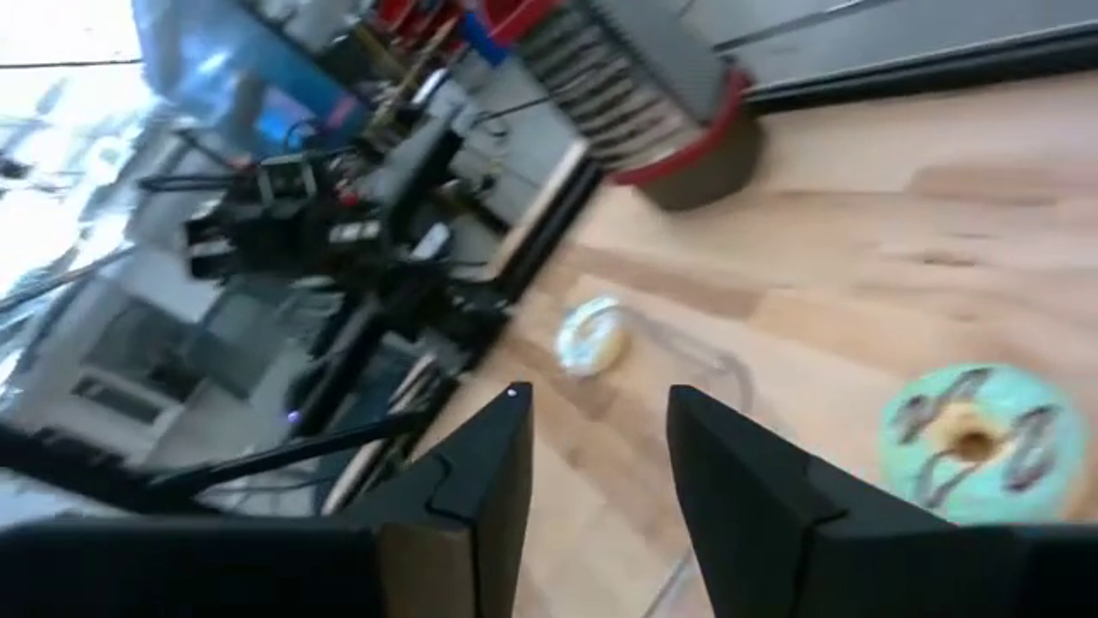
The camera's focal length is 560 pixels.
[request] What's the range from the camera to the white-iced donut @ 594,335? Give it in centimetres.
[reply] 53.5 cm
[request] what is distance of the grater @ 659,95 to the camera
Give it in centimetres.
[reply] 47.6 cm
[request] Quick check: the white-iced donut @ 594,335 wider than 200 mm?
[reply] No
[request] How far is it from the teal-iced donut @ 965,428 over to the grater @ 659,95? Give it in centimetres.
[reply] 33.9 cm
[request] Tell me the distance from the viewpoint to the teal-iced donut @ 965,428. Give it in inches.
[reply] 10.3 in
